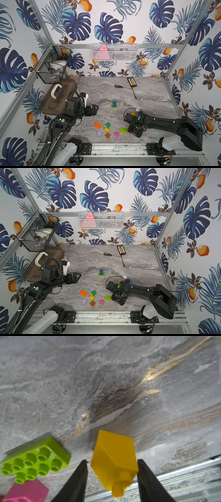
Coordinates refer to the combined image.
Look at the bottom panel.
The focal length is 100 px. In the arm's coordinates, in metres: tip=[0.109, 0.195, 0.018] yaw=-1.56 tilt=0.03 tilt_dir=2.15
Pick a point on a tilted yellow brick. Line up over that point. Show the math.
Tilted yellow brick: pixel (114, 457)
Where the gripper would land: (114, 466)
Gap right in the picture ≈ 0.000 m
Gap up in the picture ≈ 0.023 m
Picture right, in the arm's axes = (cos(yaw), sin(yaw)) = (cos(-1.56), sin(-1.56)) = (0.011, -1.000)
Picture up, in the arm's axes = (-sin(yaw), cos(yaw)) = (1.000, 0.011)
Move = gap right · picture right + gap up · picture up = 0.000 · (0.011, -1.000) + 0.023 · (1.000, 0.011) = (0.023, 0.000) m
Target = tip + move = (0.109, 0.195) + (0.023, 0.000) = (0.132, 0.195) m
Length of the move = √(0.023² + 0.000²) = 0.023 m
Lined up to begin with (within 0.02 m)? 0.023 ≥ 0.02, so no
